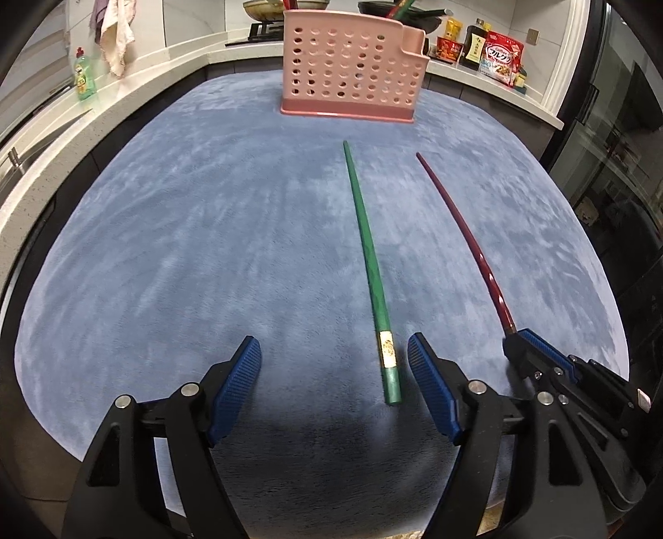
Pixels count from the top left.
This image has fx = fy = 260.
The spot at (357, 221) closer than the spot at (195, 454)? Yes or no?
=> no
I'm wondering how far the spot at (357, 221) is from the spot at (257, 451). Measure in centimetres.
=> Measured in 3D, the distance from the spot at (257, 451) to the spot at (357, 221) is 15.9 cm.
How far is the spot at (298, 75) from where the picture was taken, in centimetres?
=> Measured from the camera, the spot at (298, 75) is 24.1 cm away.
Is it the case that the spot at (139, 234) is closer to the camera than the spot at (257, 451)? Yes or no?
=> no
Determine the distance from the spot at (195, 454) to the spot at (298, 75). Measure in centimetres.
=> The distance separating the spot at (195, 454) and the spot at (298, 75) is roughly 34.3 cm.
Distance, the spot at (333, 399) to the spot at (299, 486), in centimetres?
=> The actual distance between the spot at (333, 399) and the spot at (299, 486) is close to 5.0 cm.
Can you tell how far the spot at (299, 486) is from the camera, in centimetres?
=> From where the picture was taken, the spot at (299, 486) is about 8.8 cm away.
